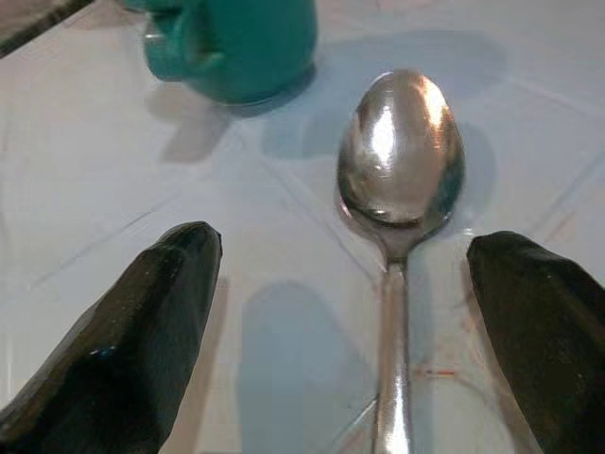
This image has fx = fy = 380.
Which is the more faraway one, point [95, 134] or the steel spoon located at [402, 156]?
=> Point [95, 134]
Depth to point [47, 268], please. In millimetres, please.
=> 138 mm
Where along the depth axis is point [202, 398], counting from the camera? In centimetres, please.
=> 9.6 cm
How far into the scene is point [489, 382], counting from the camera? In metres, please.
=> 0.087 m
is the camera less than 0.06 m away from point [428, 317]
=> No
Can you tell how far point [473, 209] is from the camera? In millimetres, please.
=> 122 mm
